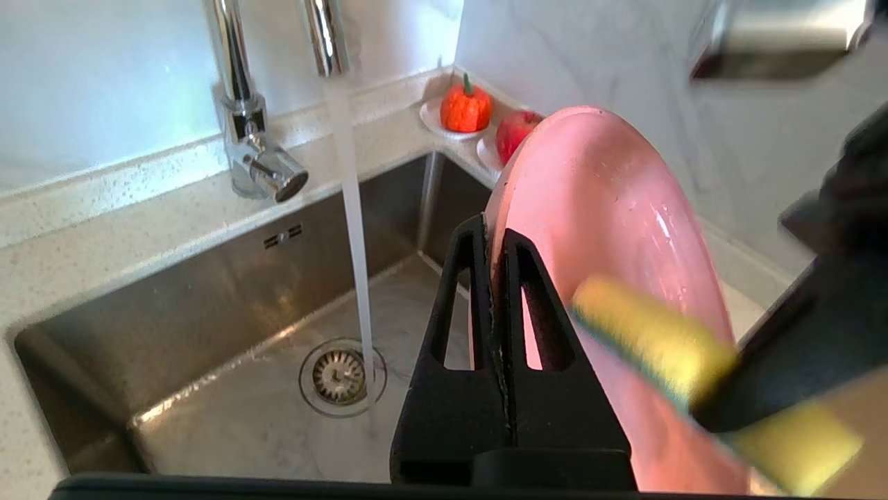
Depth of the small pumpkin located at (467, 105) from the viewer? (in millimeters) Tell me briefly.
The range from the camera to the small pumpkin located at (467, 105) is 644 mm.
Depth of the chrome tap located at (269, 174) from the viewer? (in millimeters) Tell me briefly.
The range from the camera to the chrome tap located at (269, 174) is 444 mm.
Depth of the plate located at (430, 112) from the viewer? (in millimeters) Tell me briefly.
The range from the camera to the plate located at (430, 112) is 698 mm.
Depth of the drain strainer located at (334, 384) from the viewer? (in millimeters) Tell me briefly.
The range from the camera to the drain strainer located at (334, 384) is 651 mm.
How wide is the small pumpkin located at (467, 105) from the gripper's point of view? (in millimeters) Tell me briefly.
To fit around the small pumpkin located at (467, 105), the fingers should spread 75 mm.
